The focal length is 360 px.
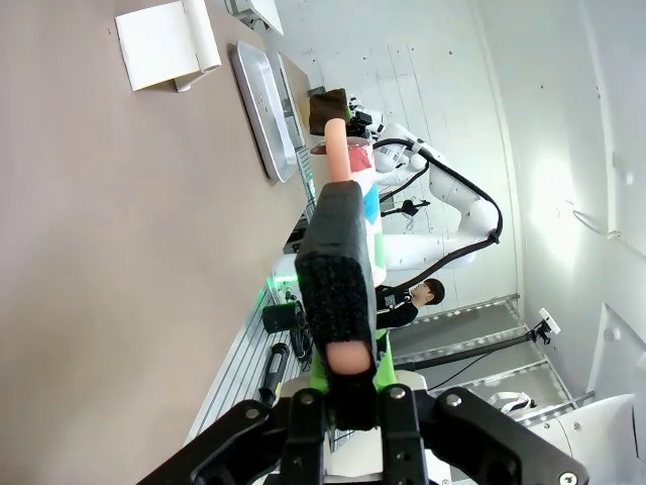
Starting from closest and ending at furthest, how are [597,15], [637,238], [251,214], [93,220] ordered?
[93,220] → [251,214] → [597,15] → [637,238]

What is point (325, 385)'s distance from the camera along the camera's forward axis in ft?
0.362

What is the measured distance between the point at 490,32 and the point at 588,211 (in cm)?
211.8

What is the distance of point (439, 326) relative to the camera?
15.088ft

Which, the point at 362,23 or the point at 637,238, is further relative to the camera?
the point at 362,23

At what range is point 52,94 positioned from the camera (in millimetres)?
222

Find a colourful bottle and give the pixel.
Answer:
(370, 206)

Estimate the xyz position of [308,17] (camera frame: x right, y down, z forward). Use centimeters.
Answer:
(-23.8, -263.5, 333.6)

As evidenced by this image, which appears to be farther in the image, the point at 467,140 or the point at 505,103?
the point at 467,140

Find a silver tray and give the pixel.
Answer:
(261, 105)

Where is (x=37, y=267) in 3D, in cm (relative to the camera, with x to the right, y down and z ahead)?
(-20.8, 0.4, 20.1)

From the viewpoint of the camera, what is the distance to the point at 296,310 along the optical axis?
1.014 m

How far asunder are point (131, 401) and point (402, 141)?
42.53 inches

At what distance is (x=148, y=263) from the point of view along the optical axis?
342 mm

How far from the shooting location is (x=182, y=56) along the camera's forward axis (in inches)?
14.23

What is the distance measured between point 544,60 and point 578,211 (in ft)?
4.160

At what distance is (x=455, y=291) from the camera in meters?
4.427

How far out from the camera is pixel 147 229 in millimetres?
350

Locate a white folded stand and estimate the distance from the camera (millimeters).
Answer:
(160, 41), 344 millimeters

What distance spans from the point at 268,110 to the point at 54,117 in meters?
0.807
